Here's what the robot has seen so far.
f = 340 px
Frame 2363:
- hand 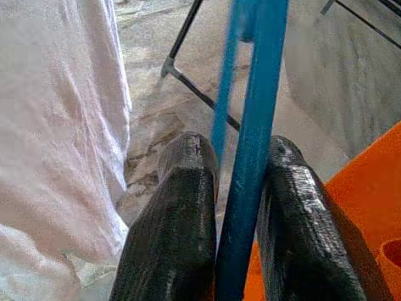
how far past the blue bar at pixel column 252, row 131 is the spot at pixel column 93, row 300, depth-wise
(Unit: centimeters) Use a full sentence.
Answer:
With the blue bar at pixel column 252, row 131 set to zero depth, the spot at pixel column 93, row 300 sits at 60.5 cm.
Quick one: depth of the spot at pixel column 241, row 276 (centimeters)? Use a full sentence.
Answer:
From the viewpoint of this photo, the spot at pixel column 241, row 276 is 7.9 cm away.
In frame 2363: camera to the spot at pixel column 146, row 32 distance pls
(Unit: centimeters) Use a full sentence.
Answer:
The spot at pixel column 146, row 32 lies at roughly 95.6 cm from the camera.
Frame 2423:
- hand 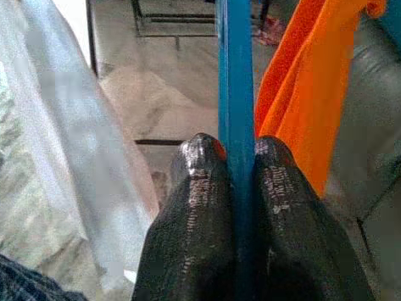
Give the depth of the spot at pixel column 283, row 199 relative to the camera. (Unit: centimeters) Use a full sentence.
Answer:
The camera is separated from the spot at pixel column 283, row 199 by 6.6 cm.
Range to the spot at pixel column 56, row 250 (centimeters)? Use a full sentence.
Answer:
The spot at pixel column 56, row 250 appears at a camera distance of 85.7 cm.
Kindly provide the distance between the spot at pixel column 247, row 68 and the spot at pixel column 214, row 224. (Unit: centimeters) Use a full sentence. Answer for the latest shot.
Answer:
The spot at pixel column 214, row 224 lies at a distance from the spot at pixel column 247, row 68 of about 4.8 cm.
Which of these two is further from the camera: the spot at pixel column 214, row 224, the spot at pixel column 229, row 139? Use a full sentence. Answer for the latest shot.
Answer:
Ranking the spot at pixel column 214, row 224 and the spot at pixel column 229, row 139 by depth, the farther comes out as the spot at pixel column 229, row 139.
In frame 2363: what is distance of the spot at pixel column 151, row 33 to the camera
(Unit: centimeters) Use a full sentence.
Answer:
The spot at pixel column 151, row 33 is at a depth of 95.6 cm.
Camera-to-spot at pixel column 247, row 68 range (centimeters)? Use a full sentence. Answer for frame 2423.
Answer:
Relative to the camera, the spot at pixel column 247, row 68 sits at a depth of 9.3 cm.
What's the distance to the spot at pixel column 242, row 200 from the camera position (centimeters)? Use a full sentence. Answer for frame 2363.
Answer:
The spot at pixel column 242, row 200 sits 7.9 cm from the camera.
